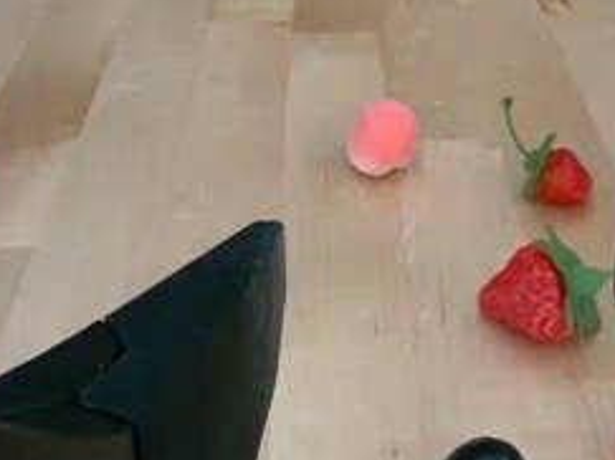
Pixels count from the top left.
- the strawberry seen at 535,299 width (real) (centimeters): 3.6
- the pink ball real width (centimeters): 2.6
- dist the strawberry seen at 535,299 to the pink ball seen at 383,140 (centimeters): 10.1
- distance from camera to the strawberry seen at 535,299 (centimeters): 26.7
